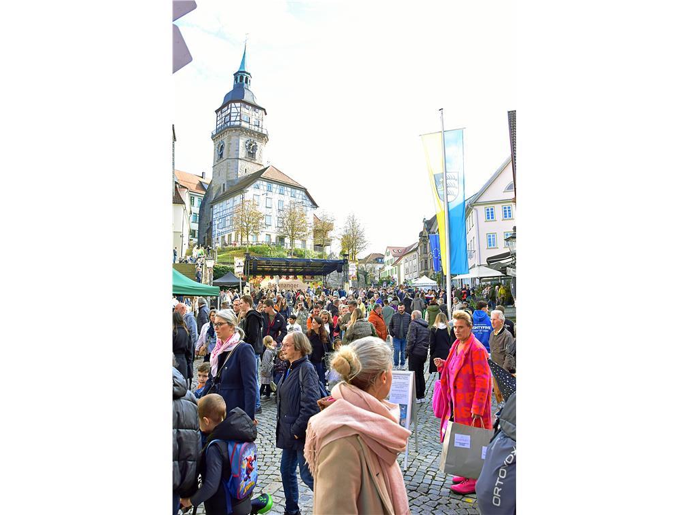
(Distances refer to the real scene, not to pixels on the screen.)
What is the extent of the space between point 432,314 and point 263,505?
730cm

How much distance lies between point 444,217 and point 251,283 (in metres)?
29.4

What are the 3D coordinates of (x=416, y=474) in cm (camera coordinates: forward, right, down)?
(450, 78, 233)

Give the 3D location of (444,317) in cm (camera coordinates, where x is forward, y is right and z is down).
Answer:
(745, 179, 106)

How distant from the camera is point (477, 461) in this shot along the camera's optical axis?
345cm

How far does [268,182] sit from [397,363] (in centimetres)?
5877

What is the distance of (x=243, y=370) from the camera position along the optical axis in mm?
4081

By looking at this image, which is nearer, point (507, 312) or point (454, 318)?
point (454, 318)

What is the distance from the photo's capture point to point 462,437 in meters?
3.51

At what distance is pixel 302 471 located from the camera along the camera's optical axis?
3653 mm

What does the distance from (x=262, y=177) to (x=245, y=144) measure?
12.4 metres

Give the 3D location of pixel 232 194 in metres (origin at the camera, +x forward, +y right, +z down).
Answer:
(65.67, -17.38, -9.92)

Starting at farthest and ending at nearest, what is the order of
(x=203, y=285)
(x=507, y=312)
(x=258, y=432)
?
(x=507, y=312) → (x=203, y=285) → (x=258, y=432)

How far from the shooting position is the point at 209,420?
10.4ft

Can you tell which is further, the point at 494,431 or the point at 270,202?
the point at 270,202

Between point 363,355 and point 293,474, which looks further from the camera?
point 293,474

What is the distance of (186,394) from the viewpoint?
9.16 ft

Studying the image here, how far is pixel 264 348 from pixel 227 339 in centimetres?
372

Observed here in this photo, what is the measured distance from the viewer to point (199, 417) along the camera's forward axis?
3052 millimetres

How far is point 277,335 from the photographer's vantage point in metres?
9.14

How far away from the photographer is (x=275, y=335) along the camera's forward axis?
9.14 m

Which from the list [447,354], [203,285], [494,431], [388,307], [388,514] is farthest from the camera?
[388,307]

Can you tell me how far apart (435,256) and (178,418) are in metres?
17.2
